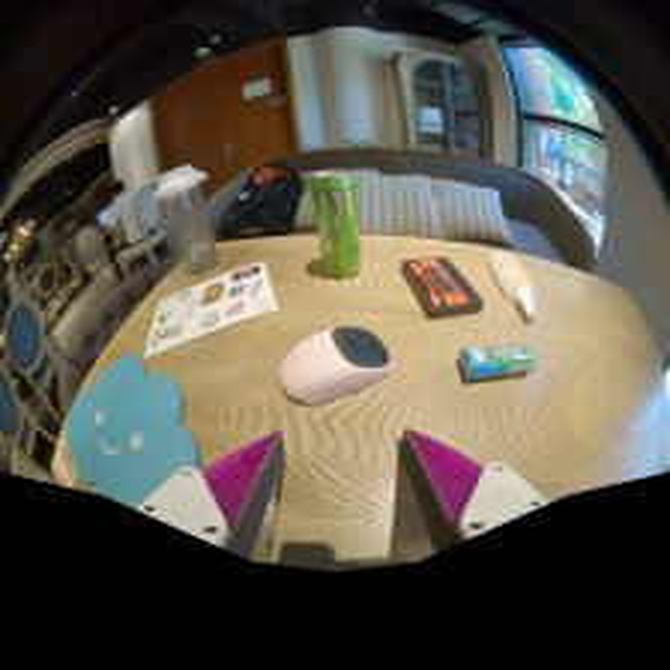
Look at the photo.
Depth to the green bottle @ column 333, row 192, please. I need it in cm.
28.3 centimeters.

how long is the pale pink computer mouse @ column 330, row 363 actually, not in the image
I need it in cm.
I'd say 9.9 centimeters.

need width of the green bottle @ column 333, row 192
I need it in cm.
My estimate is 5.0 centimeters.

